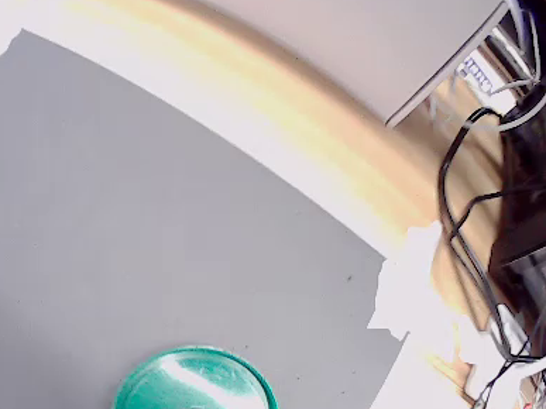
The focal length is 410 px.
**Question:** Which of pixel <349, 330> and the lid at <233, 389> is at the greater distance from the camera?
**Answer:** Pixel <349, 330>

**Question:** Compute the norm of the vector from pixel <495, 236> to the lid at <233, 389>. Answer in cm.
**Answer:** 26.0 centimetres

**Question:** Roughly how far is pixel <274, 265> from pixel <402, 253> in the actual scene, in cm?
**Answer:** 9.1 centimetres

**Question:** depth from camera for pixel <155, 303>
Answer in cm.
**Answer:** 19.1 centimetres

